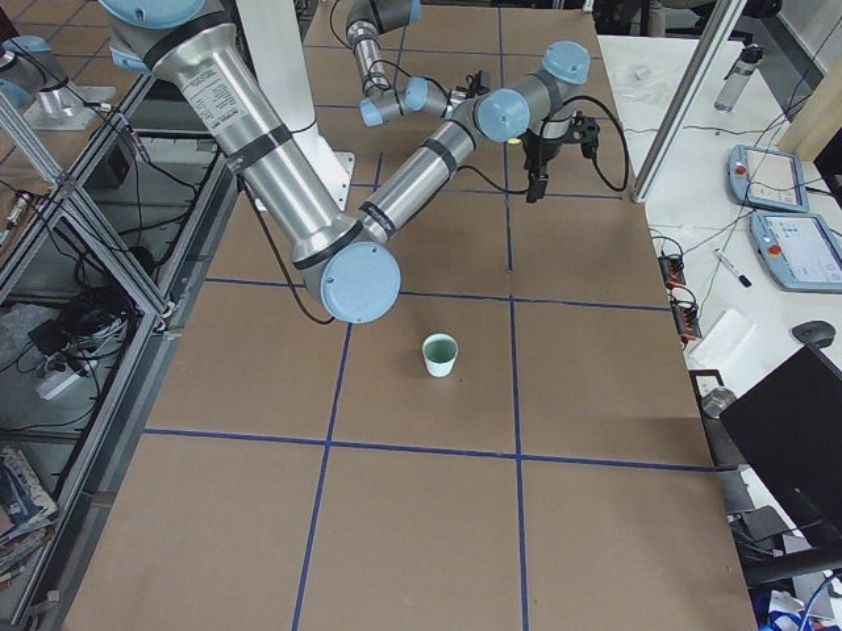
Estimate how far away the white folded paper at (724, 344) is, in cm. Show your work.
True span ≈ 11.7 cm
Edge pixels: (703, 336), (746, 352)
Span in the image = √((746 − 703)² + (352 − 336)²) = 46 px
Focal length ≈ 490 px
Depth = focal length × true span ÷ span in the image = 490 × 11.7 ÷ 46 = 124.6 cm
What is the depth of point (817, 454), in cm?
78.7
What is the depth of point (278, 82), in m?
1.157
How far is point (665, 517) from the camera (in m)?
0.939
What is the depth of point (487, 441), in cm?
102.8
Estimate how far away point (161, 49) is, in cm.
53.9
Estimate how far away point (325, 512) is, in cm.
94.7
